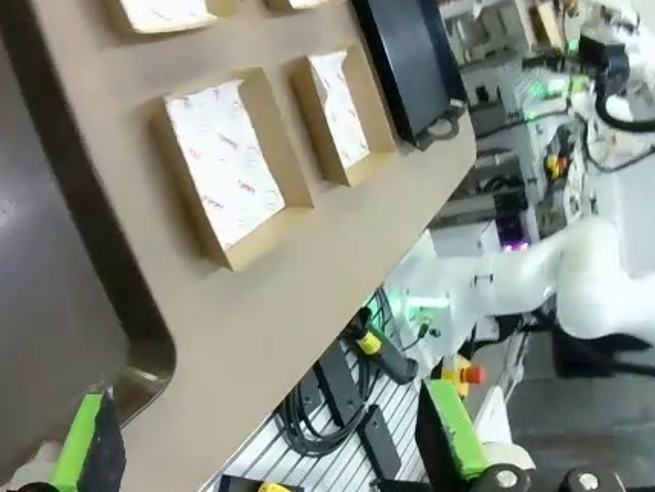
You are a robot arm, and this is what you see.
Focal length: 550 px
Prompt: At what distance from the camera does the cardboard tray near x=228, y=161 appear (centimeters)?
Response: Roughly 46.6 cm.

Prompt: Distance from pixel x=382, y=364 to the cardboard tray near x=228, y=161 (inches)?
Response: roughly 21.2 in

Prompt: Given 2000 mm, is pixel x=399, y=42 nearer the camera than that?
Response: Yes.

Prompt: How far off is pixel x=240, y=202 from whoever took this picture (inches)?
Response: I'd say 18.6 in.

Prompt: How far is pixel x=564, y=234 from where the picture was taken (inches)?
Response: Pixel x=564, y=234 sits about 36.2 in away.

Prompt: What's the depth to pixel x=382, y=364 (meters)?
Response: Its depth is about 0.898 m.

